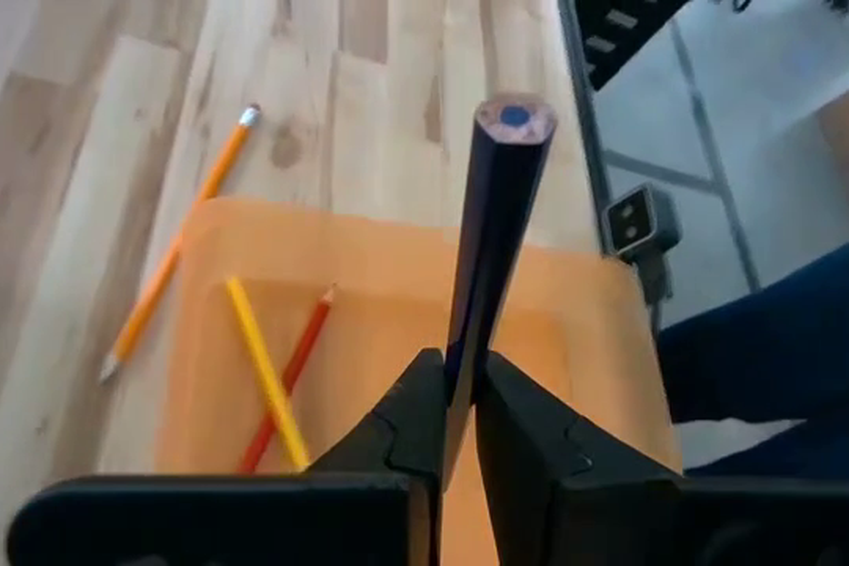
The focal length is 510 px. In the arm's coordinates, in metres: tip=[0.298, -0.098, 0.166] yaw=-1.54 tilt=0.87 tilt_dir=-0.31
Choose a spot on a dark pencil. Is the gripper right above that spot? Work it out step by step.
Dark pencil: at (489, 236)
Spot straight below the gripper: (312, 468)
Offset right in the picture: about -0.020 m, after correcting for the viewing angle (in raw pixels, the point is right of the landing spot)
Offset up in the picture: about 0.005 m
Picture right, in the arm's axes = (cos(yaw), sin(yaw)) = (cos(-1.54), sin(-1.54)) = (0.031, -1.000)
Picture up, in the arm's axes = (-sin(yaw), cos(yaw)) = (1.000, 0.031)
Move = offset right * picture right + offset up * picture up = -0.020 * (0.031, -1.000) + 0.005 * (1.000, 0.031) = (0.004, 0.020) m
Target = tip + move = (0.298, -0.098) + (0.004, 0.020) = (0.302, -0.078) m
Length of the move = sqrt(0.004^2 + 0.020^2) = 0.02040 m
Lined up (within 0.02 m)? 0.02040 >= 0.02, so no
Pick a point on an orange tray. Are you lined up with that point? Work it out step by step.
Orange tray: at (576, 354)
Spot straight below the gripper: (312, 468)
Offset right in the picture: about 0.173 m
Offset up in the picture: about 0.082 m
Picture right, in the arm's axes = (cos(yaw), sin(yaw)) = (cos(-1.54), sin(-1.54)) = (0.031, -1.000)
Picture up, in the arm's axes = (-sin(yaw), cos(yaw)) = (1.000, 0.031)
Move = offset right * picture right + offset up * picture up = 0.173 * (0.031, -1.000) + 0.082 * (1.000, 0.031) = (0.087, -0.170) m
Target = tip + move = (0.298, -0.098) + (0.087, -0.170) = (0.385, -0.268) m
Length of the move = sqrt(0.087^2 + (-0.170)^2) = 0.191 m
Lined up (within 0.02 m)? 0.191 >= 0.02, so no
